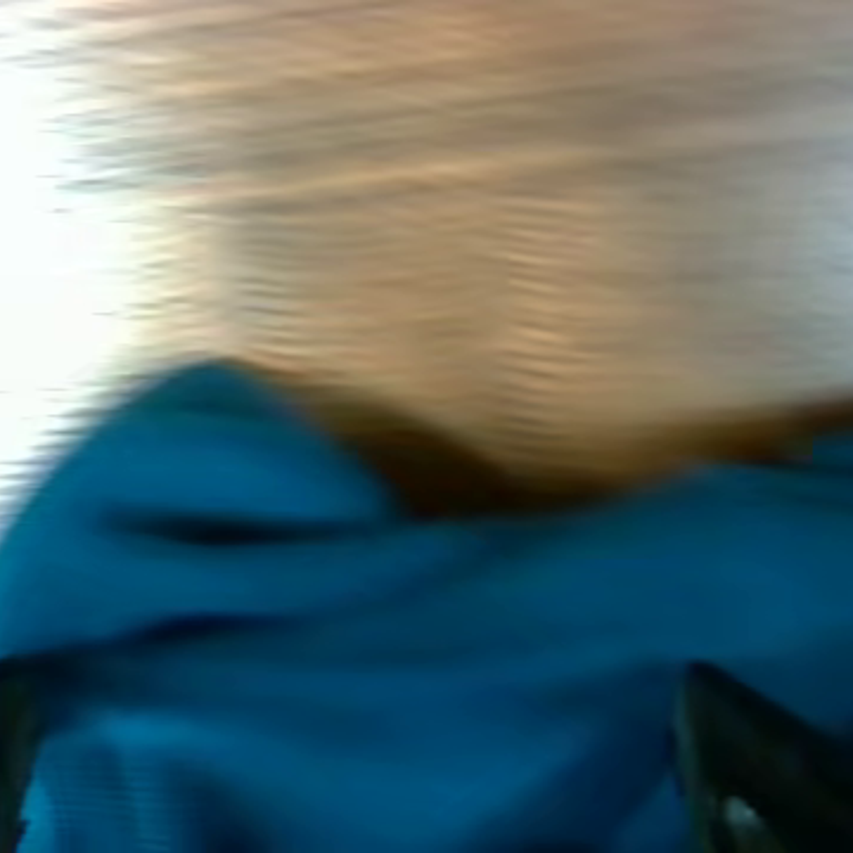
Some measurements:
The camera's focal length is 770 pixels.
Query: How much more forward travel do the fingers need to be level with the blue garment at [366, 678]?
Result: ~1.8 cm
Query: What lateral correction lines the TCP up with the blue garment at [366, 678]?
Result: 0.2 cm right
